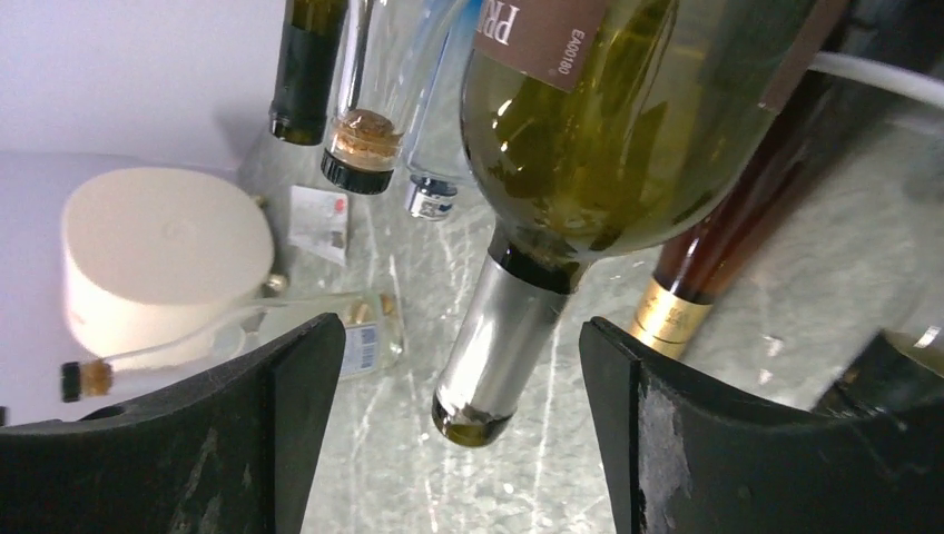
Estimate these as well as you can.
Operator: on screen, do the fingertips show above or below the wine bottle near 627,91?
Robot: Below
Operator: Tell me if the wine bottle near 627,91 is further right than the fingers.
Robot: Yes
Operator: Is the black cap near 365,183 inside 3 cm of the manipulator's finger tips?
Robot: No
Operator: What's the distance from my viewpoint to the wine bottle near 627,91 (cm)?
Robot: 9.2 cm
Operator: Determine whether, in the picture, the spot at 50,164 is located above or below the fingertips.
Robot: Above
